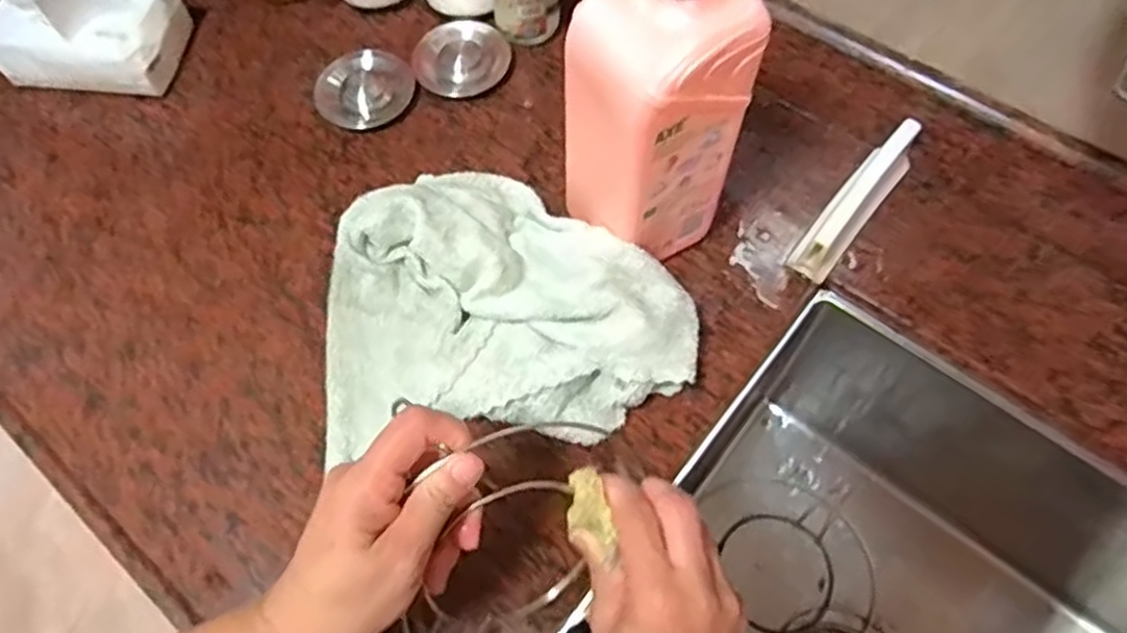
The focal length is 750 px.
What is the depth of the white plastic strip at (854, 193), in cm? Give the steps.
Endpoints: (918, 120), (799, 275)
Actual size: about 14.2 cm
Size in the image = sqrt((918 - 799)^2 + (275 - 120)^2) = 195 px
Distance from the camera = focal length * actual size / size in the image = 750 * 14.2 / 195 = 54.6 cm
